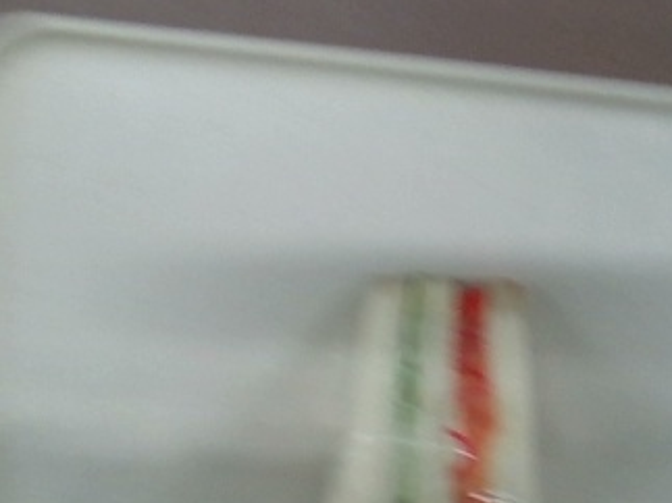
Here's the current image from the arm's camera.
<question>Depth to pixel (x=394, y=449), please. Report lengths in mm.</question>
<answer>approximately 232 millimeters</answer>
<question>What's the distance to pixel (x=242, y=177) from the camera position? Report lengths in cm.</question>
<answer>approximately 26.3 centimeters</answer>
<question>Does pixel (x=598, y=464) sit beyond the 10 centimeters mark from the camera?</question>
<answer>yes</answer>
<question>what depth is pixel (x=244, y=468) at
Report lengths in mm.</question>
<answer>approximately 279 millimeters</answer>
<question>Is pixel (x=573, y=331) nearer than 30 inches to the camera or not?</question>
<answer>yes</answer>
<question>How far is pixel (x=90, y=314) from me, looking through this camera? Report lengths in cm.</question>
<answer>approximately 27.1 centimeters</answer>
